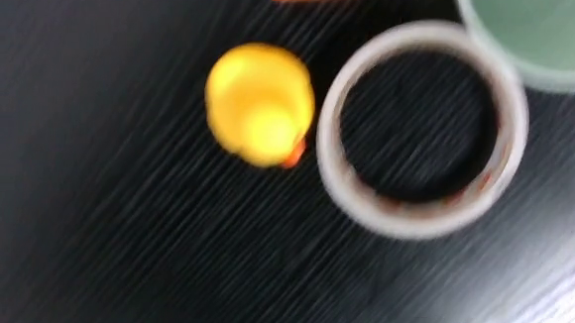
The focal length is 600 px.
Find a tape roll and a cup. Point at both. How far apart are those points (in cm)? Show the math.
Tape roll: pixel (389, 217), depth ≈ 29.8 cm
Cup: pixel (565, 35), depth ≈ 27.9 cm
Gap across the image ≈ 11.4 cm
Depth gap = 29.8 − 27.9 = 1.9 cm
Distance = √(gap across the image² + depth gap²) = √(11.4² + 1.9²) = 11.6 cm
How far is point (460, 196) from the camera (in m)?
0.300
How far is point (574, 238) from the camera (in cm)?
30.9
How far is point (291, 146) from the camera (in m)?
0.274
